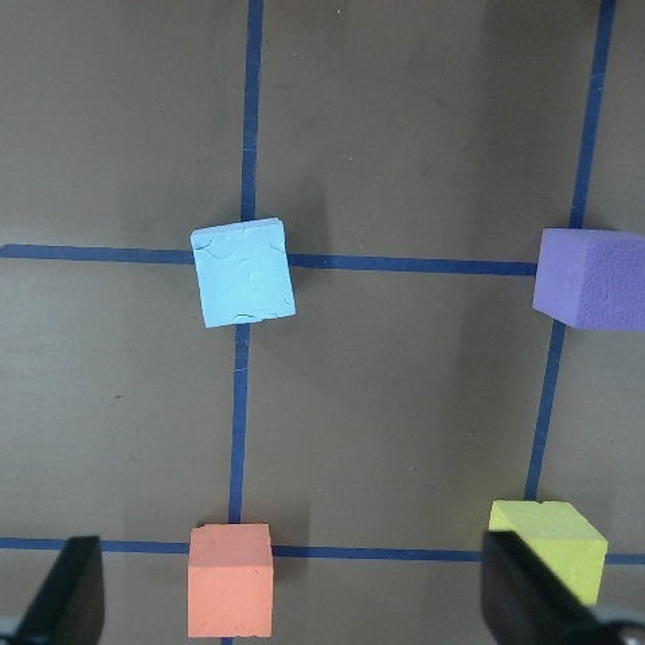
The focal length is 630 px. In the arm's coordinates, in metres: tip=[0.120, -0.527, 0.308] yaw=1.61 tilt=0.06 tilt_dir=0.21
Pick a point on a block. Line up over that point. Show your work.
Block: at (231, 578)
Spot straight below the gripper: (254, 328)
Gap right in the image: about -0.022 m
Gap up in the image: about -0.173 m
Image right, in the arm's axes = (cos(yaw), sin(yaw)) = (cos(1.61), sin(1.61)) = (-0.039, 0.999)
Image up, in the arm's axes = (-sin(yaw), cos(yaw)) = (-0.999, -0.039)
Move = gap right * image right + gap up * image up = -0.022 * (-0.039, 0.999) + (-0.173) * (-0.999, -0.039) = (0.174, -0.015) m
New position = tip + move = (0.120, -0.527) + (0.174, -0.015) = (0.294, -0.542) m
Distance to move = sqrt(0.174^2 + (-0.015)^2) = 0.175 m
Already lined up (within 0.02 m)? 0.175 >= 0.02, so no
